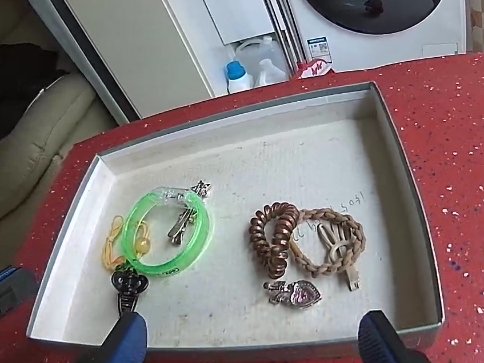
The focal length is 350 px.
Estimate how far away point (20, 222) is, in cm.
90.6
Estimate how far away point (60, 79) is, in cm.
94.6
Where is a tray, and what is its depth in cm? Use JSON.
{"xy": [325, 147], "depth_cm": 28.3}
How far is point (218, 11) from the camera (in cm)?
102.4
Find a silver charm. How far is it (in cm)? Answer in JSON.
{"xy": [300, 294], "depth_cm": 21.0}
